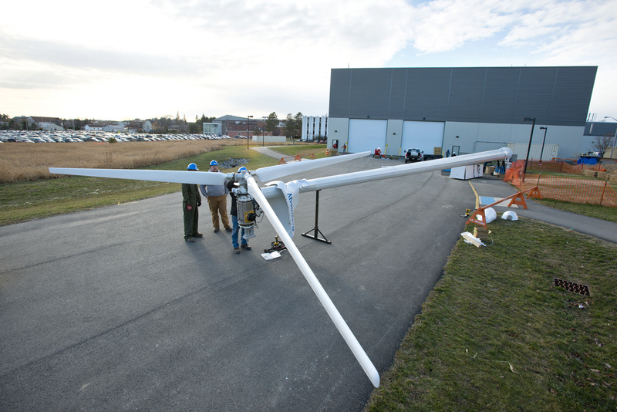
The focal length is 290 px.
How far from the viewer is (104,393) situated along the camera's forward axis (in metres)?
3.90

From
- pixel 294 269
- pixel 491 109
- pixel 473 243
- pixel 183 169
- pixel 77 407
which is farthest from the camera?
pixel 491 109

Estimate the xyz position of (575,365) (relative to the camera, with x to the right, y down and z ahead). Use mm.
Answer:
(4222, 2516, 4512)

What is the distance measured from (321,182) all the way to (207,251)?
4.11m

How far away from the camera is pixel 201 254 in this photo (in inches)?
325

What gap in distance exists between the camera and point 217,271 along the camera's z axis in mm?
7281

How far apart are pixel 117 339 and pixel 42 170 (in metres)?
23.6

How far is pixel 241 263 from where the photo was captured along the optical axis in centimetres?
778

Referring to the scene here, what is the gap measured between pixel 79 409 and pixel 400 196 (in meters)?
16.0

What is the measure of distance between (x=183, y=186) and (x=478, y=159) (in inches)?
309

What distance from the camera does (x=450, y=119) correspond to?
143ft

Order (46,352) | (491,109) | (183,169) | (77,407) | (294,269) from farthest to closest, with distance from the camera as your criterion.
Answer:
(491,109) > (183,169) > (294,269) > (46,352) > (77,407)

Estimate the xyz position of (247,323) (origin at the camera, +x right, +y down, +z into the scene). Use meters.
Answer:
(-1.15, 2.22, 5.38)

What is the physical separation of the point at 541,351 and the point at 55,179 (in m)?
28.0

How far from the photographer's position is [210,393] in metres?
3.92

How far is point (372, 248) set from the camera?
903 cm

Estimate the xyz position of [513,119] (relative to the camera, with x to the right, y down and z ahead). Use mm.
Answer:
(29465, -12485, 41094)

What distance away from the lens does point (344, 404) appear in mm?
3777

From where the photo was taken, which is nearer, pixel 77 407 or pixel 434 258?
pixel 77 407

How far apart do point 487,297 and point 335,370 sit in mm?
4091

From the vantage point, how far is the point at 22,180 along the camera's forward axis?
19.6 meters

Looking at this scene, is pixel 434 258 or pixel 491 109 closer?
pixel 434 258

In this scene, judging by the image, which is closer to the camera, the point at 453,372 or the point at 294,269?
the point at 453,372
